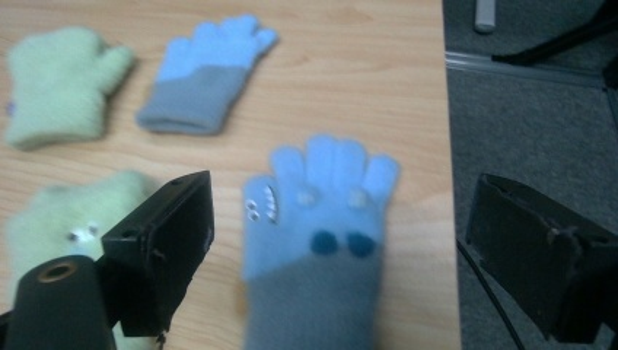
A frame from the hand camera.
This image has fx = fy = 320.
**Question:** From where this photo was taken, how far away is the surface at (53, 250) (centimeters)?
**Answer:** The surface at (53, 250) appears at a camera distance of 15.1 centimeters.

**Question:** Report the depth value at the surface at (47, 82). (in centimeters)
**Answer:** Seen from the camera, the surface at (47, 82) lies at a depth of 22.4 centimeters.

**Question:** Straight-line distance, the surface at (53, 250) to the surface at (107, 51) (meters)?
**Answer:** A string stretched from the surface at (53, 250) to the surface at (107, 51) would measure 0.166 meters.

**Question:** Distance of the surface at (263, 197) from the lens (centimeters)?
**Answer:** The distance from the camera to the surface at (263, 197) is 17.9 centimeters.

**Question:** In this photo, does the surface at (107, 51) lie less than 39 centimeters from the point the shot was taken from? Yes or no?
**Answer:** Yes

